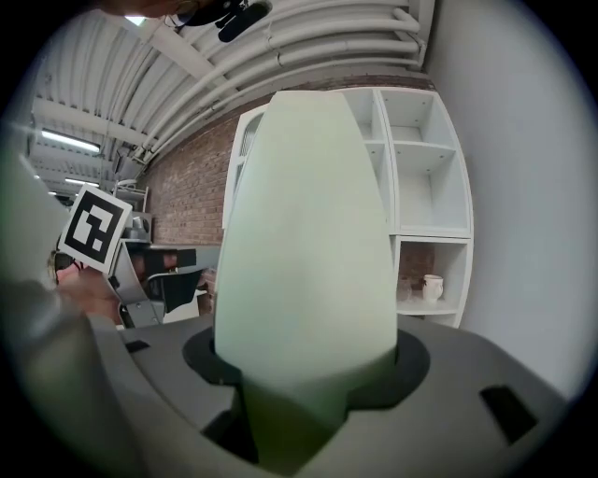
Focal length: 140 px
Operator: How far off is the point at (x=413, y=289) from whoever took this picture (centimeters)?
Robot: 62.0
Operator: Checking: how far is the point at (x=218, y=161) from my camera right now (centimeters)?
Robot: 109.9
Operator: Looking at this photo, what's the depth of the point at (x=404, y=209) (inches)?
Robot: 23.2
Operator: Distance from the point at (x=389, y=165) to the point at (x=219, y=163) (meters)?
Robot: 1.325
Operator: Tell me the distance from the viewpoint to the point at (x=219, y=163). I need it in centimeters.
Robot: 109.2
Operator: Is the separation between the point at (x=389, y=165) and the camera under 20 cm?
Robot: No
